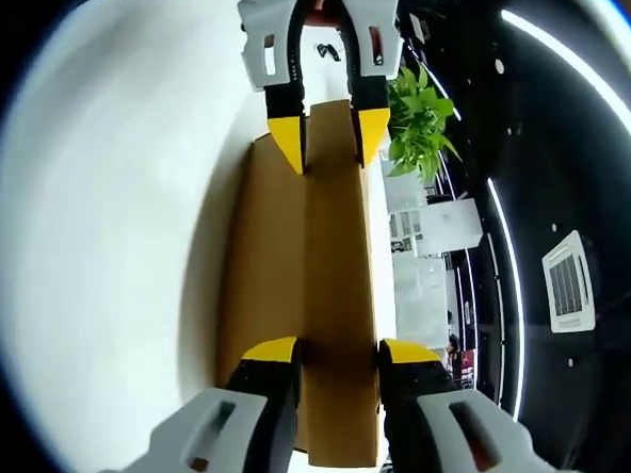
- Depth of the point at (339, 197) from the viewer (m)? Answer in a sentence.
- The estimated depth of the point at (339, 197) from the camera is 0.148 metres.
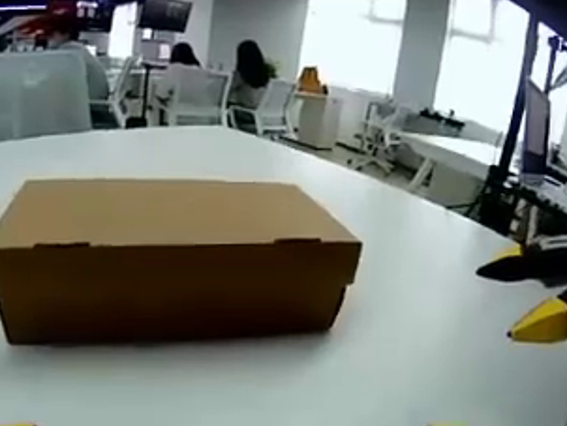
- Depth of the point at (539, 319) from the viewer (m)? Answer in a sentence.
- The estimated depth of the point at (539, 319) from the camera is 0.228 metres.
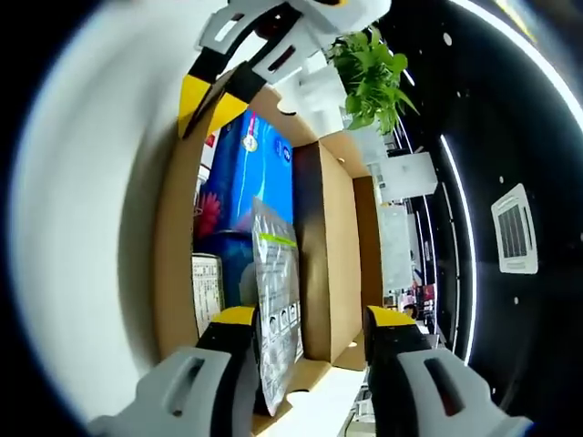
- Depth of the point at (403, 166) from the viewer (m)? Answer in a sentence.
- The estimated depth of the point at (403, 166) from the camera is 4.656 metres.
